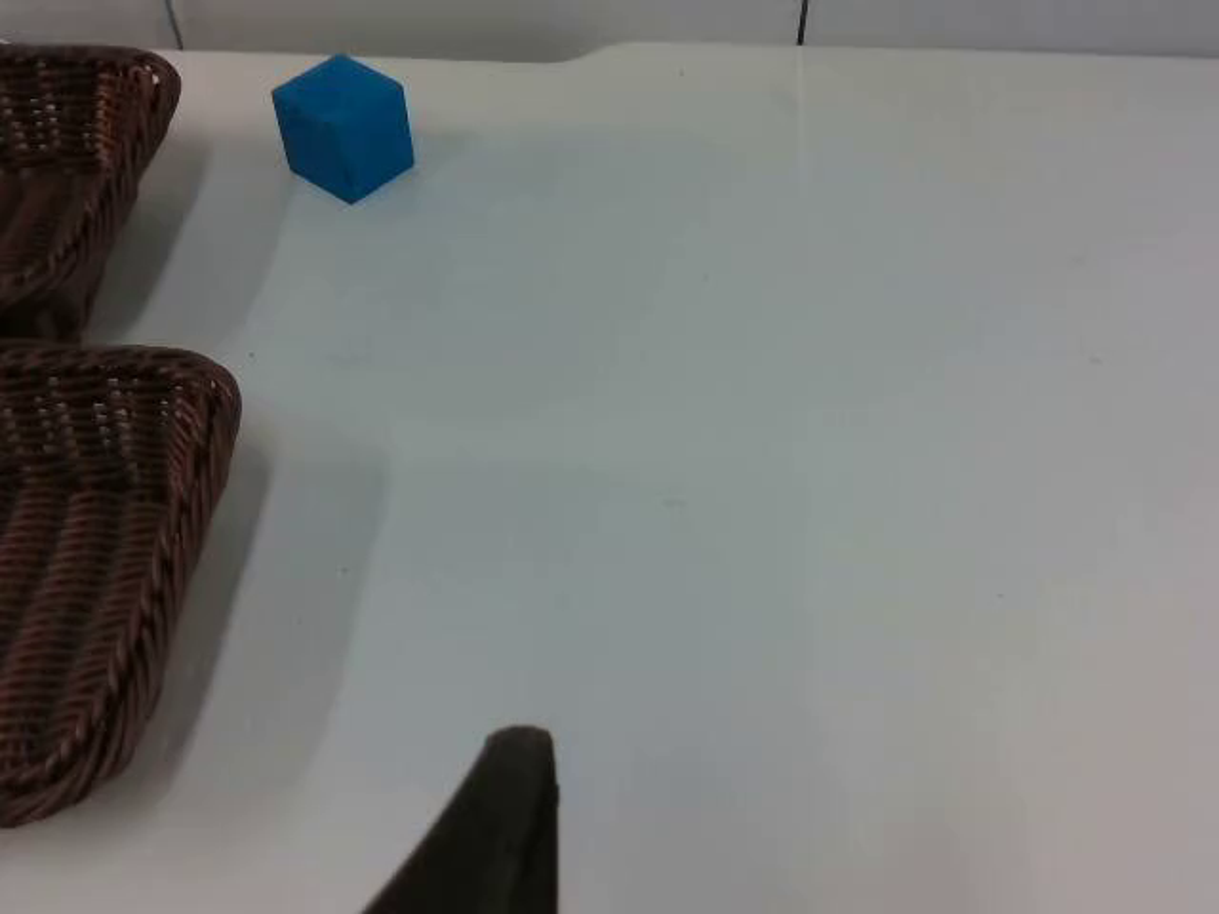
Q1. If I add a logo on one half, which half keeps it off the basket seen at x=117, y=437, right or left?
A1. Right

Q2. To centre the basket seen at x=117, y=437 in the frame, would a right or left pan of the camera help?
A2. Left

